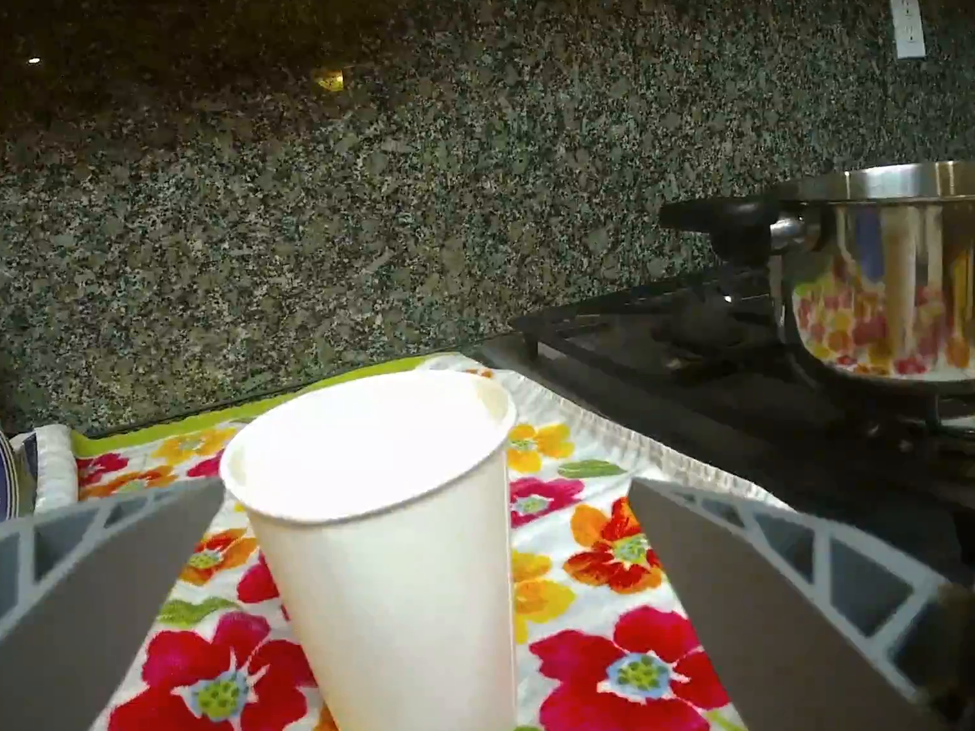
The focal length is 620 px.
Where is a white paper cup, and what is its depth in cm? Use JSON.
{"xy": [386, 576], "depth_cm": 14.4}
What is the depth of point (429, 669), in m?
0.156
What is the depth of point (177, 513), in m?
0.098
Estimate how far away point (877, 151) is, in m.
0.796
